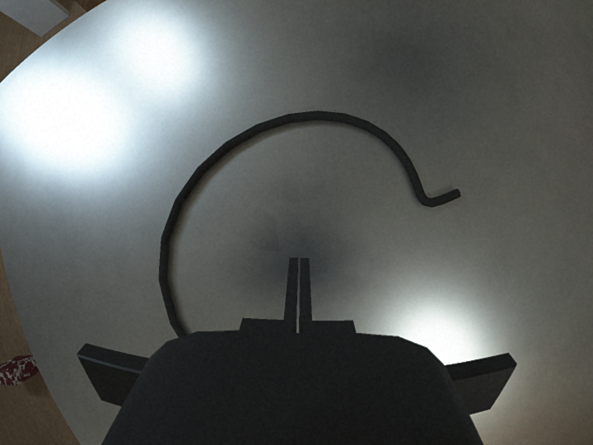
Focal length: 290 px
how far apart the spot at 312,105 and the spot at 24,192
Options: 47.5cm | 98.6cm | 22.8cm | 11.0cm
22.8cm
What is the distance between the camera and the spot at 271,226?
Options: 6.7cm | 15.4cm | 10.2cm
15.4cm
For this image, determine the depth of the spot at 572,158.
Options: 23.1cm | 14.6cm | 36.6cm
14.6cm
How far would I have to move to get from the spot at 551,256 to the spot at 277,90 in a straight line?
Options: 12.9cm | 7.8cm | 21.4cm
21.4cm
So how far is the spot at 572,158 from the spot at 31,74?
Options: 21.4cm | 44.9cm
44.9cm
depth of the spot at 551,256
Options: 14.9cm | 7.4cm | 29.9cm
14.9cm
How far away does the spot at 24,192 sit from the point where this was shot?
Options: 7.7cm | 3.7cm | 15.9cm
15.9cm
